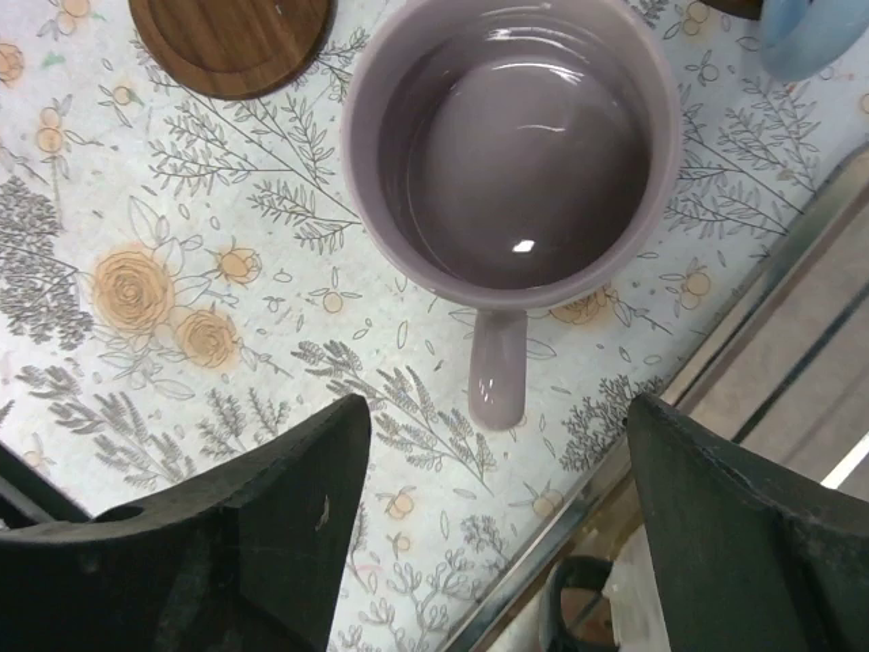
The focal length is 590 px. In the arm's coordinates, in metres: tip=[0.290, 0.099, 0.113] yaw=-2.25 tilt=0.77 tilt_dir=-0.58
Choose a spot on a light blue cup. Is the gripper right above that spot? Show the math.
Light blue cup: pixel (809, 30)
Spot straight below the gripper: (506, 387)
Error right in the picture: about 0.087 m
Error up in the picture: about 0.104 m
Picture right, in the arm's axes = (cos(yaw), sin(yaw)) = (cos(-2.25), sin(-2.25)) = (-0.628, -0.778)
Picture up, in the arm's axes = (-sin(yaw), cos(yaw)) = (0.778, -0.628)
Move = error right * picture right + error up * picture up = 0.087 * (-0.628, -0.778) + 0.104 * (0.778, -0.628) = (0.026, -0.133) m
New position = tip + move = (0.290, 0.099) + (0.026, -0.133) = (0.316, -0.034) m
Length of the move = sqrt(0.026^2 + (-0.133)^2) = 0.136 m
Lined up (within 0.02 m)? 0.136 >= 0.02, so no
